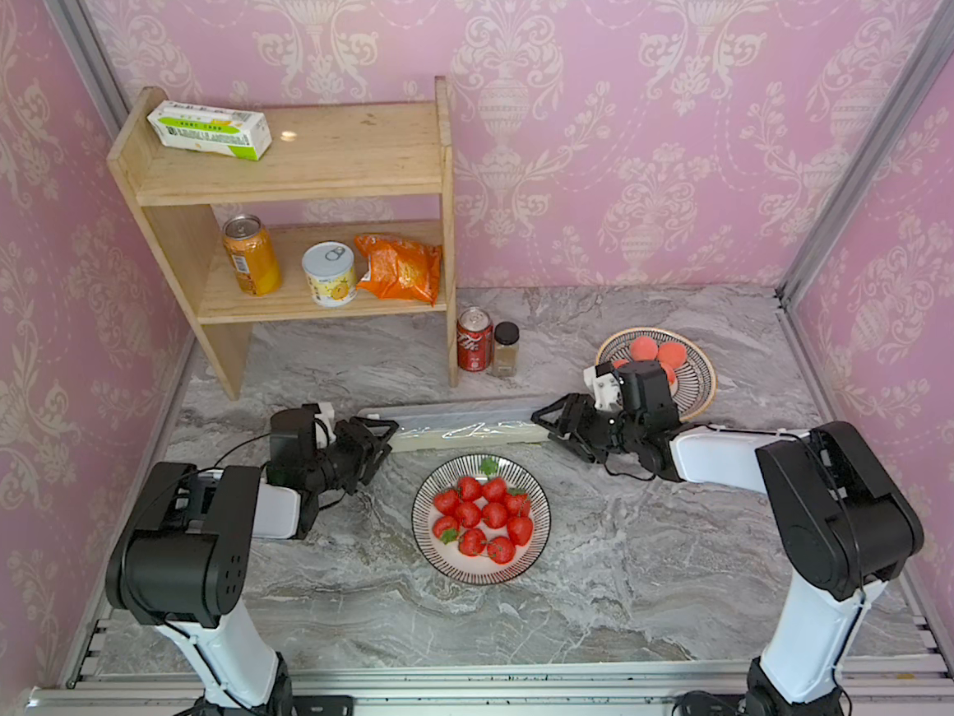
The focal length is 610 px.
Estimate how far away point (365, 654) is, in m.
0.81
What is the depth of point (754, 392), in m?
1.08
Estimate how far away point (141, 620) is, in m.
0.50
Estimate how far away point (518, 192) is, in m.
1.09
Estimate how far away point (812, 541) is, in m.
0.51
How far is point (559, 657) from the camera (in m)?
0.81
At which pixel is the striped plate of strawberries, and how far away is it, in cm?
(449, 560), 87.2 cm
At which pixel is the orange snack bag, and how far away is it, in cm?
(396, 270), 90.0 cm
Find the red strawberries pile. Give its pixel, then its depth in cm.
(493, 518), 89.3 cm
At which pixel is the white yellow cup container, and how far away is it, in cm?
(331, 271), 88.0 cm
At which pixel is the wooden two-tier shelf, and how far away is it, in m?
(174, 202), 0.742 m
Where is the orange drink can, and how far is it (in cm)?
(253, 251), 85.2 cm
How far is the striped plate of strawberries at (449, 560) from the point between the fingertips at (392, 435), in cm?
21.0
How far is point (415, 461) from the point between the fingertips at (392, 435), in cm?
6.4
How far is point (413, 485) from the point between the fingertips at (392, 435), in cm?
8.6
